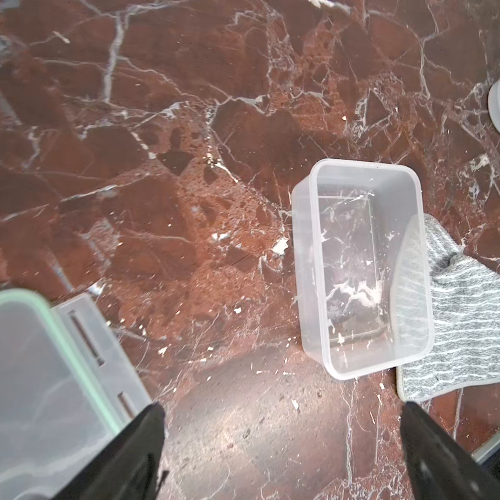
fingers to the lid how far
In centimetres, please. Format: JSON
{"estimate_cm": 24.4}
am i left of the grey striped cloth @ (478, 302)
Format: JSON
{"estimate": true}
